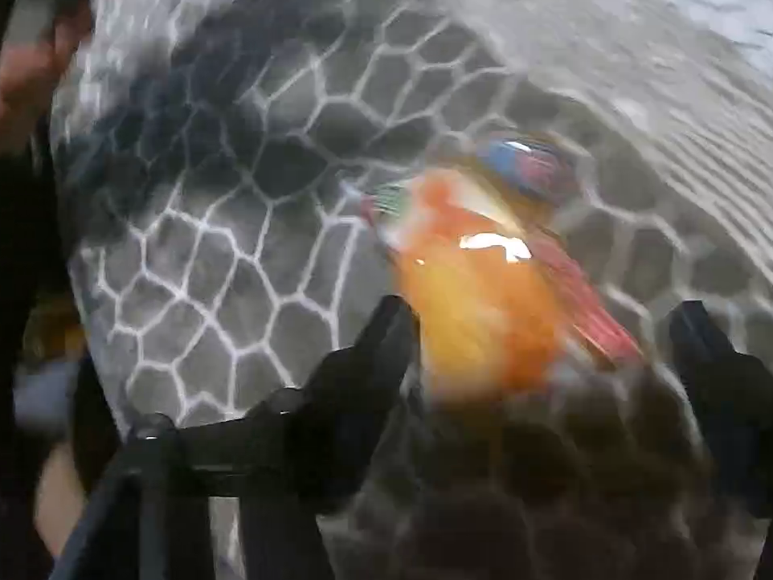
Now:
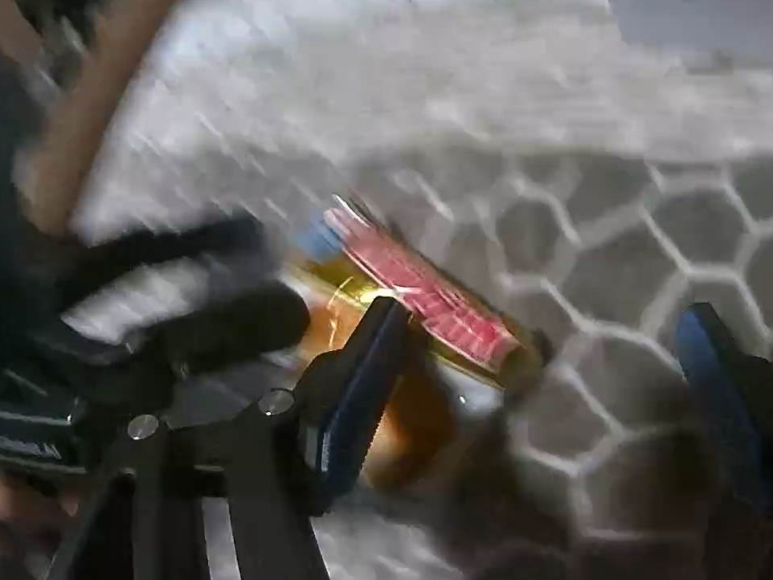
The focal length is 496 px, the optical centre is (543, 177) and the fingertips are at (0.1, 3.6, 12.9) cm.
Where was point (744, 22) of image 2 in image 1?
out of view
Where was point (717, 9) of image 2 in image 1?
out of view
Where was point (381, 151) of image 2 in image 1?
[557, 102]
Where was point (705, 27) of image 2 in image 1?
out of view
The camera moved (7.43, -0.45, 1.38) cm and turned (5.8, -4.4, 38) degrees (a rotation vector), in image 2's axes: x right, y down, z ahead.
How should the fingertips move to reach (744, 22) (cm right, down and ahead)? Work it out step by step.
Same point in image 1: out of view, so can't triangulate
Depth ≈ 13.6 cm
Right of the camera ≈ 6.1 cm
Down from the camera ≈ -4.7 cm
From the fingertips = (right, down, depth) − fingertips = (6.1, -4.7, 13.6) − (0.1, 3.6, 12.9) = (6.0, -8.3, 0.7) cm
Between the fingers? no
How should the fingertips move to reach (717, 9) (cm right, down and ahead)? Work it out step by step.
Same point in image 1: out of view, so can't triangulate
Depth ≈ 13.6 cm
Right of the camera ≈ 5.2 cm
Down from the camera ≈ -5.0 cm
From the fingertips = (right, down, depth) − fingertips = (5.2, -5.0, 13.6) − (0.1, 3.6, 12.9) = (5.1, -8.6, 0.7) cm
Between the fingers? no
